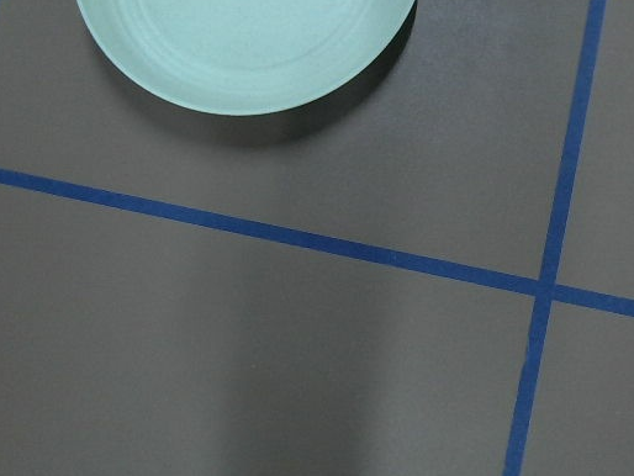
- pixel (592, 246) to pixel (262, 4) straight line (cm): 26.2
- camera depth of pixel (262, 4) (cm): 37.3
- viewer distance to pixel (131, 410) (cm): 37.2
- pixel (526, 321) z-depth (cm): 34.9
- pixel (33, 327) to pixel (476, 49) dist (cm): 34.3
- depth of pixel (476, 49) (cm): 36.2
